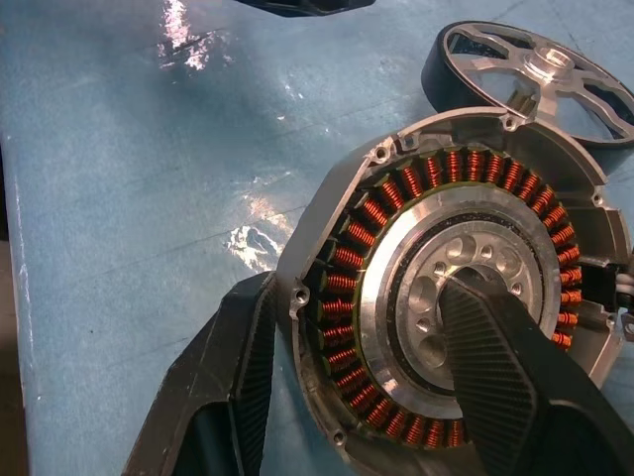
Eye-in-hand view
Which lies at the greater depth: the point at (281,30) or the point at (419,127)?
point at (281,30)
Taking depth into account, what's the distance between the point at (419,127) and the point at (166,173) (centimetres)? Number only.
10
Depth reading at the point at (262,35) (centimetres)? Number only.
19
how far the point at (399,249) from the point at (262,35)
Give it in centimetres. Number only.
15
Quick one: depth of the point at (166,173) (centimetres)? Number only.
16
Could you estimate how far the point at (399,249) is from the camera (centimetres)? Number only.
10
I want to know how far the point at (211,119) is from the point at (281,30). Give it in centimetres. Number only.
6
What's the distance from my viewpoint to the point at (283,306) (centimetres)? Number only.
10
